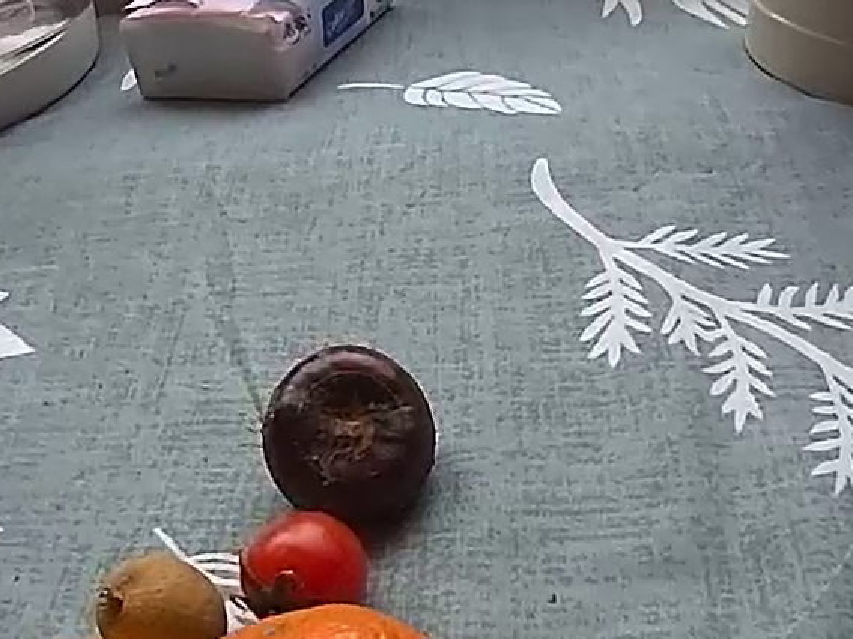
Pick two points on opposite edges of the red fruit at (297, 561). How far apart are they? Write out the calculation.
Physical size ≈ 2.7 cm
Edge pixels: (239, 569), (366, 553)
Size in the image = √((366 − 239)² + (569 − 553)²) = 128 px
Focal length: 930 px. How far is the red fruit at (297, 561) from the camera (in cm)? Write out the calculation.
Depth = focal length × physical size / size in the image = 930 × 2.7 / 128 = 19.6 cm
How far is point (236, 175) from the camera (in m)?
0.349
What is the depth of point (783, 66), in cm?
34.9
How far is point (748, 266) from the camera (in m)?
0.261
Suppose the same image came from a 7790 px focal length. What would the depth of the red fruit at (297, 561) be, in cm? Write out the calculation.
Depth = focal length × physical size / size in the image = 7790 × 2.7 / 128 = 164.3 cm
